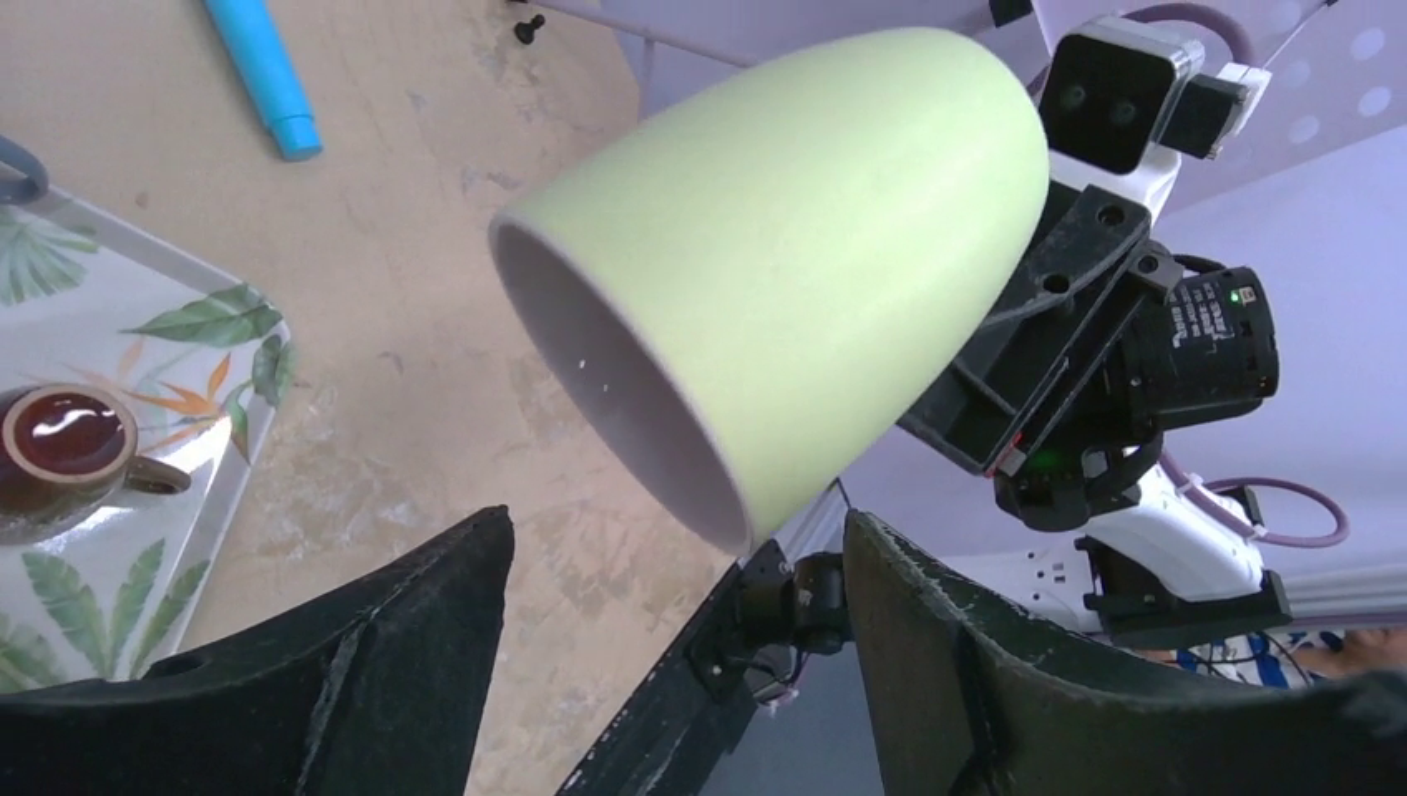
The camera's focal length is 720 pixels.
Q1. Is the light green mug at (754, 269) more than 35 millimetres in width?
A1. Yes.

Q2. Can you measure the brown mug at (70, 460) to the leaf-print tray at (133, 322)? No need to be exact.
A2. ~14 centimetres

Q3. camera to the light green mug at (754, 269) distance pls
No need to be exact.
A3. About 12 centimetres from the camera.

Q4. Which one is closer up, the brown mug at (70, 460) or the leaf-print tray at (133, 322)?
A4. The brown mug is in front.

